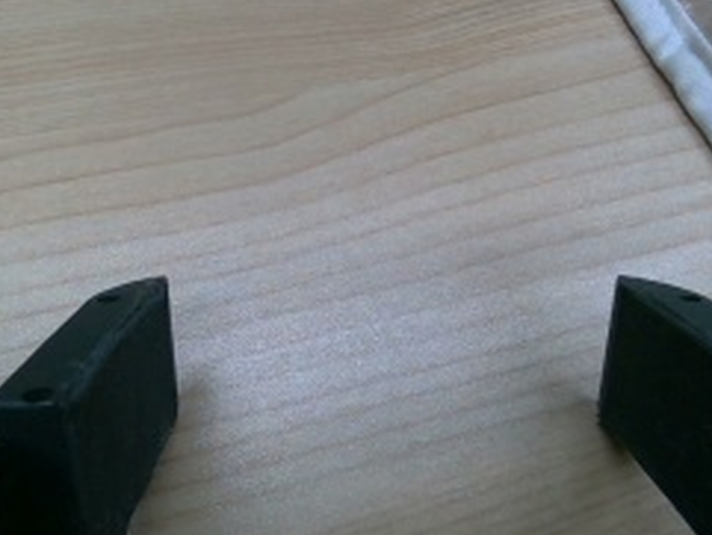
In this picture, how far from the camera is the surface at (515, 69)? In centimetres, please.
18.9 cm, roughly.

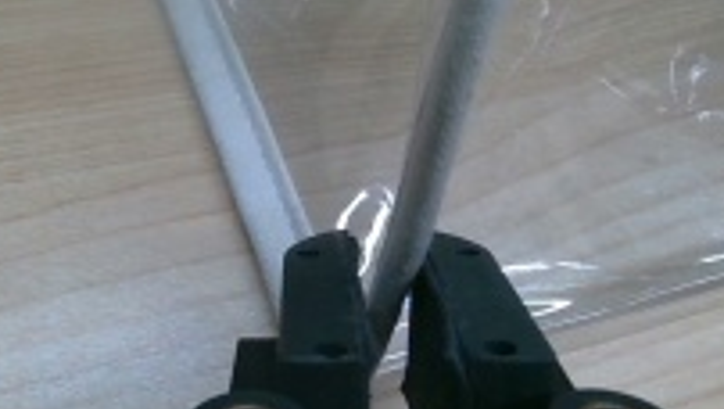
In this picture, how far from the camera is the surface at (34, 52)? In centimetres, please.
20.7 cm, roughly.

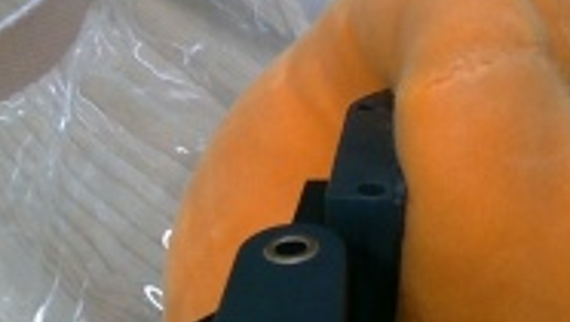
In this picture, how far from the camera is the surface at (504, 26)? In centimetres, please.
8.7 cm, roughly.

